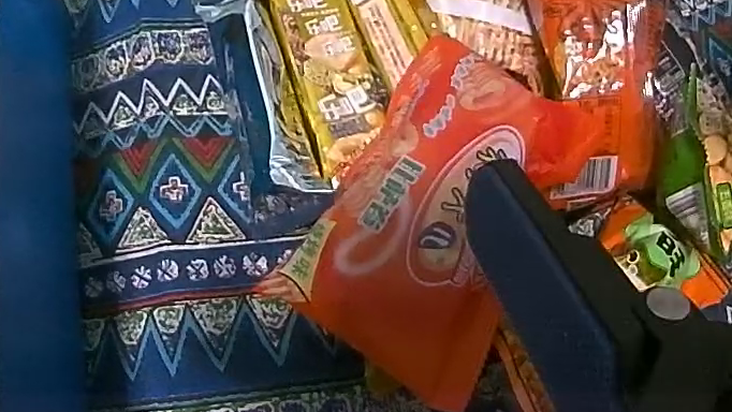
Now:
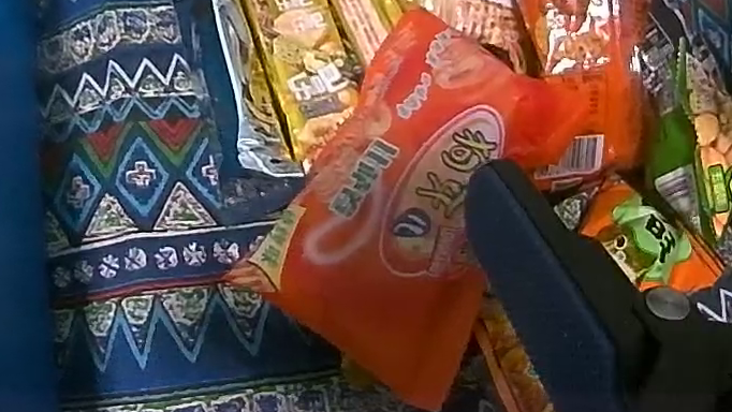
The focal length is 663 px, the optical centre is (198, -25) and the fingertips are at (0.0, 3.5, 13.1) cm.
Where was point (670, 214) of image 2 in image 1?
[679, 230]
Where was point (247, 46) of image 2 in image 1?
[279, 68]
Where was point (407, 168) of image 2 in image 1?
[433, 184]
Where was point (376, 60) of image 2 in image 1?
[402, 83]
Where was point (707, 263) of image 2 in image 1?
[714, 280]
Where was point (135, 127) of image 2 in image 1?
[169, 143]
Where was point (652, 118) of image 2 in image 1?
[663, 140]
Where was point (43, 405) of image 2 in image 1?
[72, 411]
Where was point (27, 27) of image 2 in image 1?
[63, 45]
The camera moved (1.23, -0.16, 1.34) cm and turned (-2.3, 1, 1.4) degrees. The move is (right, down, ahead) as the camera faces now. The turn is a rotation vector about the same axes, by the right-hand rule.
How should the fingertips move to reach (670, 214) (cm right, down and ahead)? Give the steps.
Match in image 1: (679, 230)
Lens distortion: too large to triangulate
Depth by eye: about 21.7 cm
Right of the camera: about 20.3 cm
Down from the camera: about 10.2 cm
From the fingertips = (right, down, depth) - fingertips = (20.3, 10.2, 21.7) - (0.0, 3.5, 13.1) = (20.3, 6.7, 8.6) cm
Between the fingers? no
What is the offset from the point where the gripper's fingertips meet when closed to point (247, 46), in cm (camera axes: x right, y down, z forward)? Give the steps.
Match in image 1: (279, 68)
Lens distortion: small
Without the rotation = (279, 68) rotated by (2.3, -1, -1.4) degrees = (269, 39)
Parallax in x = 269 - 247 = 22 px
Pixels from centre = 269 - 198 = 71 px
Depth = (focal length * move right - pixels from centre * move ahead) / parallax = (663 * 1.23 - 71 * 1.34) / 22 = (815.49 - 95.14) / 22 = 720.35 / 22 = 32.7 cm
Right of the camera = (x - centre x) * depth / focal length = (247 - 198) * 32.7 / 663 = 2.4 cm
Down from the camera = (y - centre y) * depth / focal length = (46 - (-25)) * 32.7 / 663 = 3.5 cm
From the fingertips = (right, down, depth) - fingertips = (2.4, 3.5, 32.7) - (0.0, 3.5, 13.1) = (2.4, 0.0, 19.6) cm
Between the fingers? no
